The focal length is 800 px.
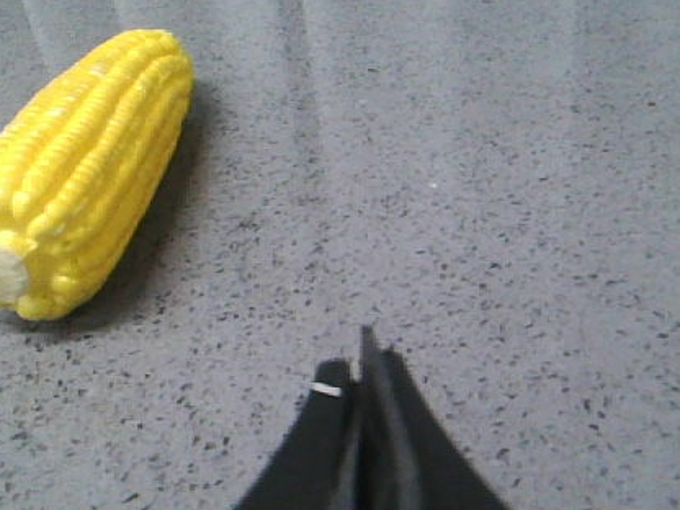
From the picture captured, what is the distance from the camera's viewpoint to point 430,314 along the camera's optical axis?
0.744 feet

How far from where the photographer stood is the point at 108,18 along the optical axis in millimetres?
483

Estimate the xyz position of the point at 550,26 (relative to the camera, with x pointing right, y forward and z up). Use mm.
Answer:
(105, 397, 114)

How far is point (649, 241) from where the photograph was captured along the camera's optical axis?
24.4cm

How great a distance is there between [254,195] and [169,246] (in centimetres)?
3.8

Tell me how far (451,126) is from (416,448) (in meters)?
0.245

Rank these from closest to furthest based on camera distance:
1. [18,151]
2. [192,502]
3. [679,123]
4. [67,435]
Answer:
[192,502] < [67,435] < [18,151] < [679,123]

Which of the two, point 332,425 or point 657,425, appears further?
point 657,425

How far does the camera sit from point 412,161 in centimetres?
30.0

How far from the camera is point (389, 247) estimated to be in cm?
25.5

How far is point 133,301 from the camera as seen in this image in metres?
0.247

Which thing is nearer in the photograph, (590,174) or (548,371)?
(548,371)

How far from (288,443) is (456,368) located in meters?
0.124

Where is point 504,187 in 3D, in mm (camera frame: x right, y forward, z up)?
(57, 278, 24)

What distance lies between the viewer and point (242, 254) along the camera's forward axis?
262 mm

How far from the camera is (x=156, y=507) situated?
0.184m

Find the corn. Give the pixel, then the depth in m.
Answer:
(69,174), 0.227 m
